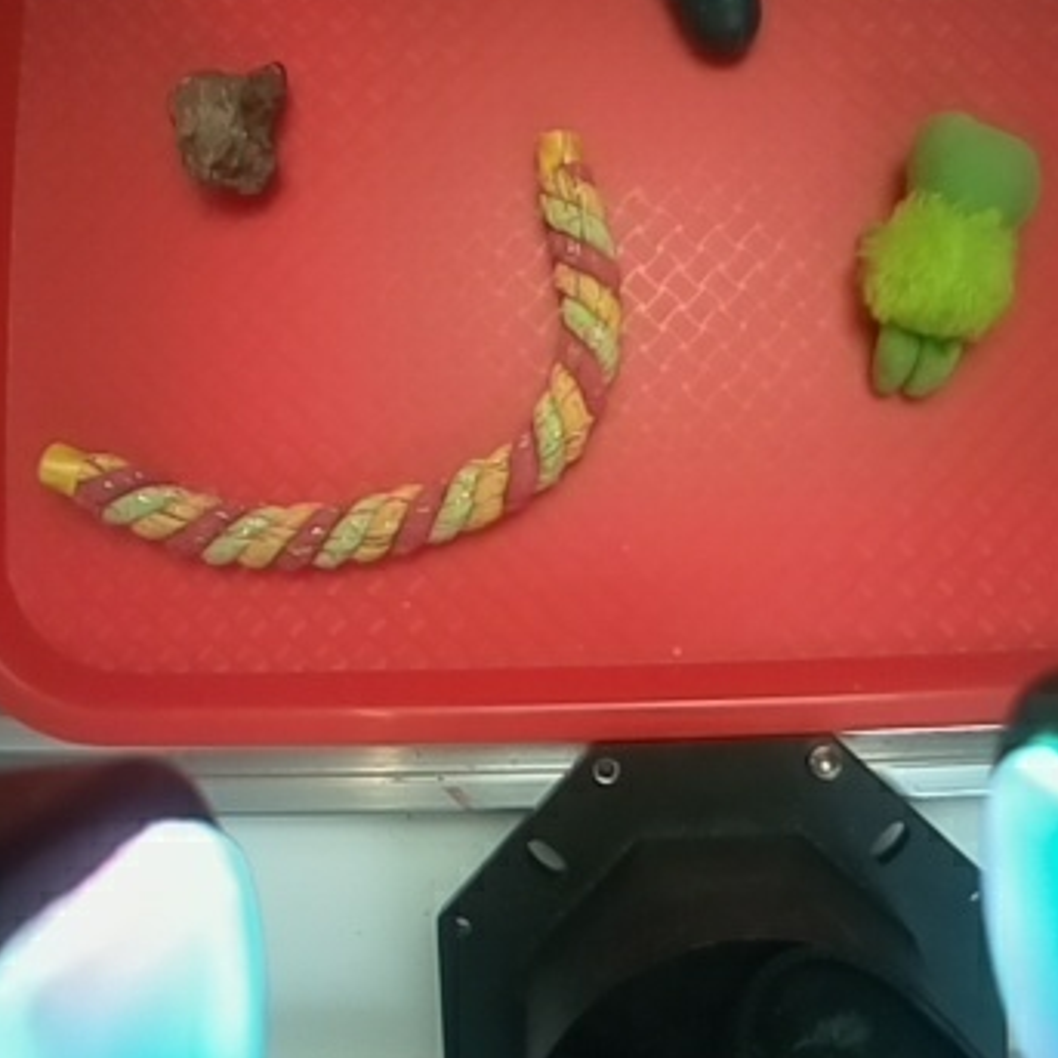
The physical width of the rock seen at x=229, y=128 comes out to 2.8 centimeters.
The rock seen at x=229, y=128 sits 27.7 centimeters from the camera.
